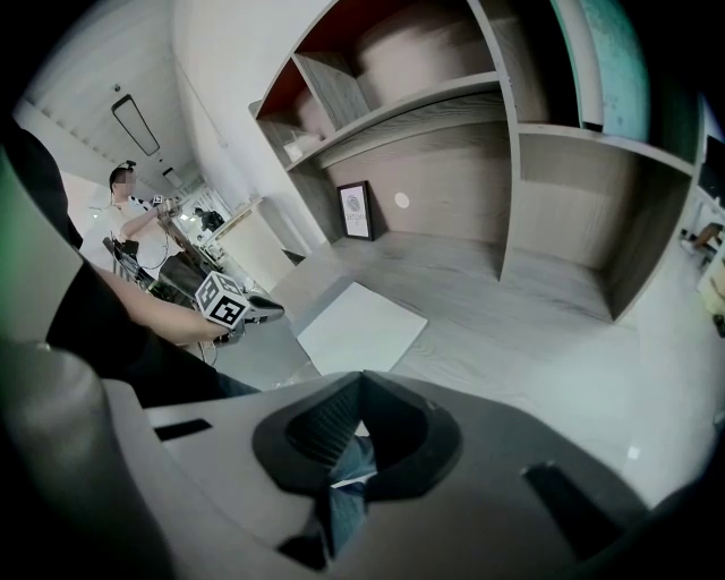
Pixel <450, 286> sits 344 millimeters from the camera.
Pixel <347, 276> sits 508 millimeters from the camera.
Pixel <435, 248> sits 441 millimeters from the camera.
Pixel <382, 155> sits 391 millimeters from the camera.
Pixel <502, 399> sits 176 millimeters from the camera.
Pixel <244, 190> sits 1413 millimeters from the camera.
